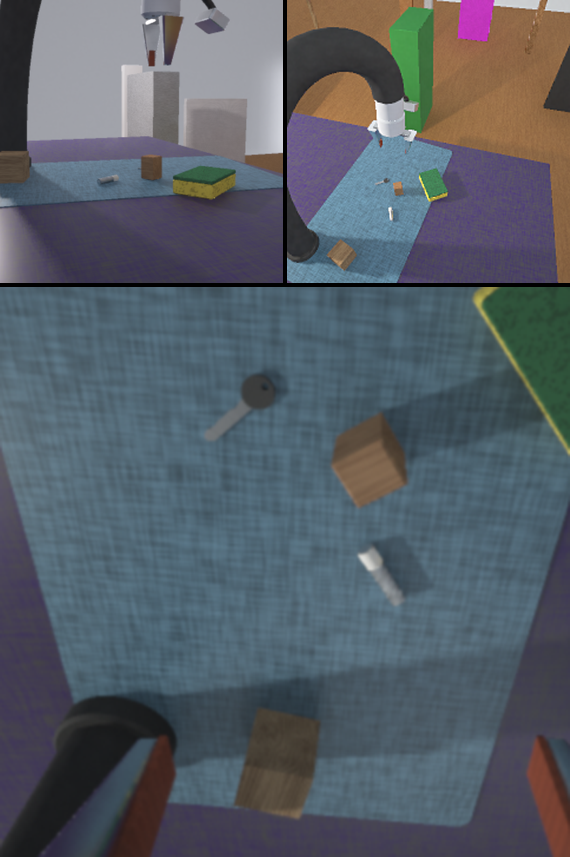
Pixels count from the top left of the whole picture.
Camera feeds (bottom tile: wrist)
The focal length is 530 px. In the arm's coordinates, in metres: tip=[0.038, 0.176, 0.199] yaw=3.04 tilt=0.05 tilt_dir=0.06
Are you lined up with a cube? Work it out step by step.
Cube: at (278, 764)
Spot straight below the gripper: (367, 450)
Error right in the image ≈ -0.059 m
Error up in the image ≈ -0.233 m
Image right, in the arm's axes = (cos(yaw), sin(yaw)) = (cos(3.04), sin(3.04)) = (-0.995, 0.101)
Image up, in the arm's axes = (-sin(yaw), cos(yaw)) = (-0.101, -0.995)
Move = error right × image right + error up × image up = -0.059 × (-0.995, 0.101) + (-0.233) × (-0.101, -0.995) = (0.082, 0.226) m
Target = tip + move = (0.038, 0.176) + (0.082, 0.226) = (0.120, 0.402) m
Distance to move = √(0.082² + 0.226²) = 0.240 m
Lined up (within 0.02 m)? 0.240 ≥ 0.02, so no
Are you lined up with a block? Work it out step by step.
Block: at (370, 460)
Spot straight below the gripper: (367, 450)
Error right in the image ≈ 0.001 m
Error up in the image ≈ -0.005 m
Image right, in the arm's axes = (cos(yaw), sin(yaw)) = (cos(3.04), sin(3.04)) = (-0.995, 0.101)
Image up, in the arm's axes = (-sin(yaw), cos(yaw)) = (-0.101, -0.995)
Move = error right × image right + error up × image up = 0.001 × (-0.995, 0.101) + (-0.005) × (-0.101, -0.995) = (0.000, 0.005) m
Target = tip + move = (0.038, 0.176) + (0.000, 0.005) = (0.038, 0.181) m
Distance to move = √(0.000² + 0.005²) = 0.005 m
Lined up (within 0.02 m)? 0.005 < 0.02, so yes
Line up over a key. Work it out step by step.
Key: at (248, 402)
Spot straight below the gripper: (367, 450)
Error right in the image ≈ -0.064 m
Error up in the image ≈ 0.011 m
Image right, in the arm's axes = (cos(yaw), sin(yaw)) = (cos(3.04), sin(3.04)) = (-0.995, 0.101)
Image up, in the arm's axes = (-sin(yaw), cos(yaw)) = (-0.101, -0.995)
Move = error right × image right + error up × image up = -0.064 × (-0.995, 0.101) + 0.011 × (-0.101, -0.995) = (0.063, -0.017) m
Target = tip + move = (0.038, 0.176) + (0.063, -0.017) = (0.101, 0.159) m
Distance to move = √(0.063² + (-0.017)²) = 0.065 m
Lined up before moving (within 0.02 m)? 0.065 ≥ 0.02, so no
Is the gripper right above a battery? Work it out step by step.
Battery: at (381, 574)
Spot straight below the gripper: (367, 450)
Error right in the image ≈ 0.009 m
Error up in the image ≈ -0.094 m
Image right, in the arm's axes = (cos(yaw), sin(yaw)) = (cos(3.04), sin(3.04)) = (-0.995, 0.101)
Image up, in the arm's axes = (-sin(yaw), cos(yaw)) = (-0.101, -0.995)
Move = error right × image right + error up × image up = 0.009 × (-0.995, 0.101) + (-0.094) × (-0.101, -0.995) = (0.001, 0.094) m
Target = tip + move = (0.038, 0.176) + (0.001, 0.094) = (0.039, 0.270) m
Distance to move = √(0.001² + 0.094²) = 0.094 m
Lined up (within 0.02 m)? 0.094 ≥ 0.02, so no
